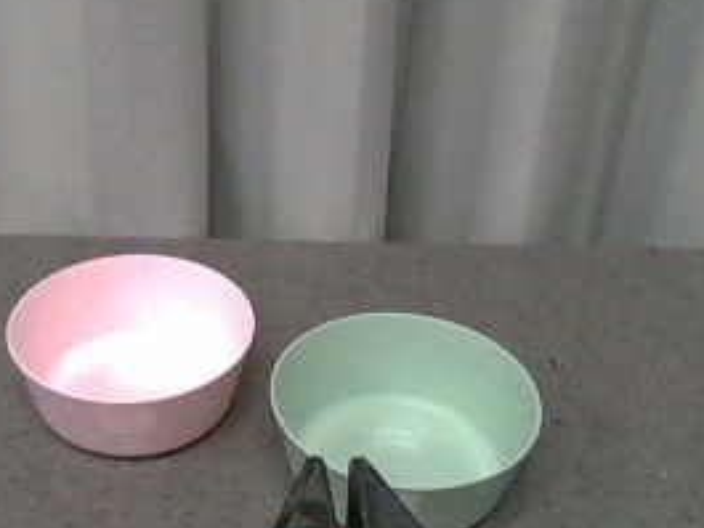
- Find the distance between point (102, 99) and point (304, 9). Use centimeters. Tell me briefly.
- Somewhere around 12.8 cm.
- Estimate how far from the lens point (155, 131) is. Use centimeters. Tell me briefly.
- Estimated at 62.7 cm.
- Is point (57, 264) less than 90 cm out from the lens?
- Yes
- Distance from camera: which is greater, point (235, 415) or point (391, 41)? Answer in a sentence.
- The farther one is point (391, 41).
